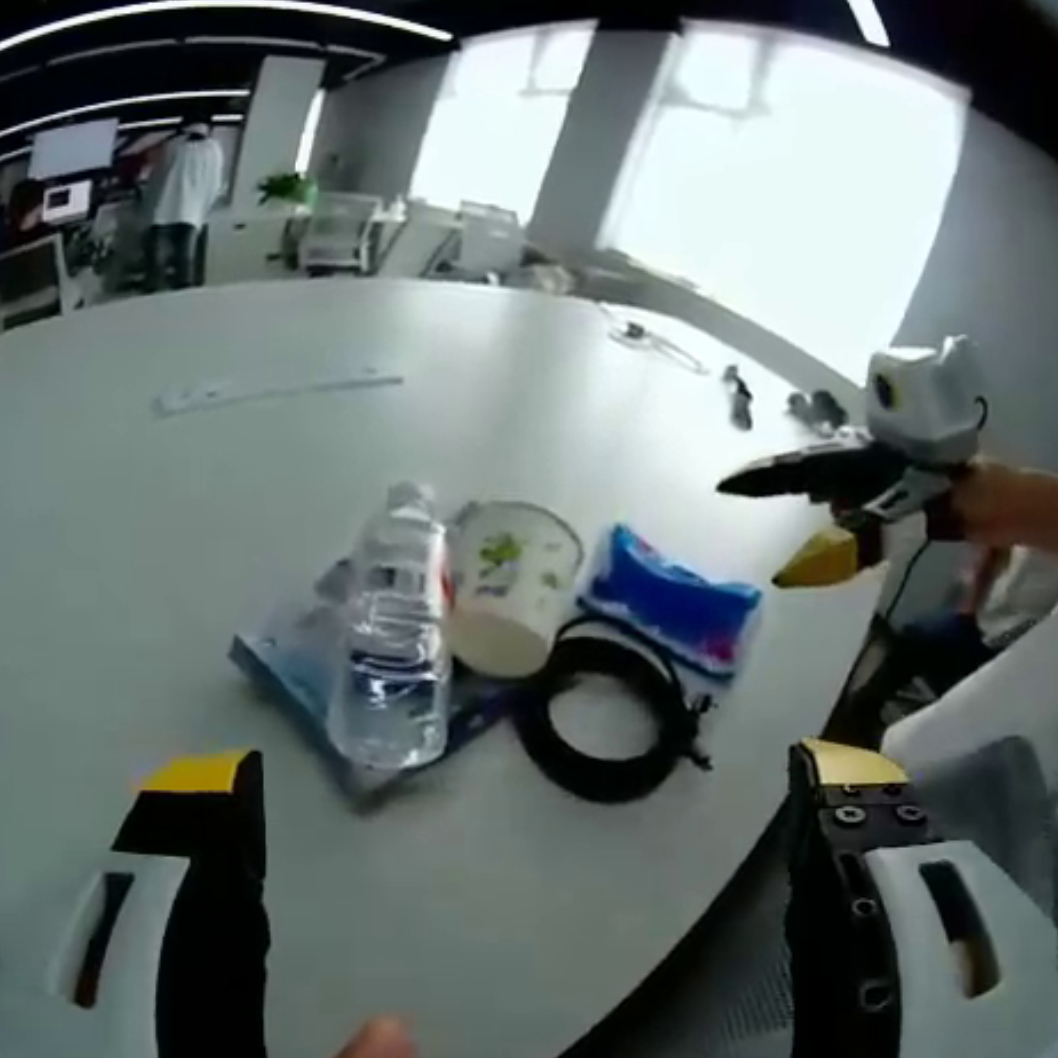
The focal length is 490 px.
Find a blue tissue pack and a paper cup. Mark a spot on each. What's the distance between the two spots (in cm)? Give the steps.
Blue tissue pack: at (697, 614), depth ~ 33.8 cm
Paper cup: at (514, 555), depth ~ 25.5 cm
Difference across the image ~ 14.2 cm
Depth difference = 33.8 - 25.5 = 8.3 cm
Total distance = sqrt(difference across the image**2 + depth difference**2) = sqrt(14.2**2 + 8.3**2) = 16.4 cm
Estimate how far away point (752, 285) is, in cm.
193.0
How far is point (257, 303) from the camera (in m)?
0.704
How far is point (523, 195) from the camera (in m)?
2.725
